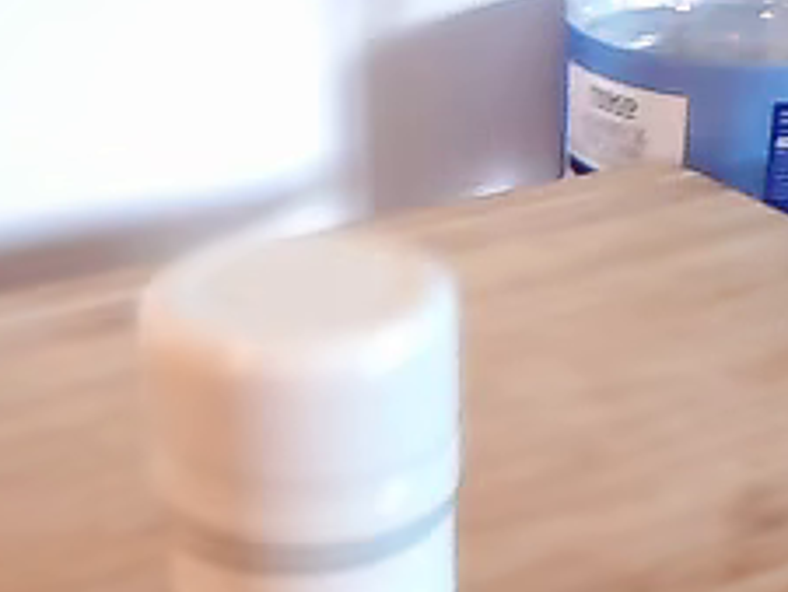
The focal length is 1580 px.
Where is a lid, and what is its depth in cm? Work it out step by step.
Location: (295, 348)
Endpoints: (145, 388), (457, 388)
Size in the image = 457 - 145 = 312 px
Physical size ~ 4.1 cm
Distance from the camera = focal length * physical size / size in the image = 1580 * 4.1 / 312 = 20.8 cm
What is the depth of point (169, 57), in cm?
61.9
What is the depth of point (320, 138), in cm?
67.2
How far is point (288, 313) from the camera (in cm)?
20.1
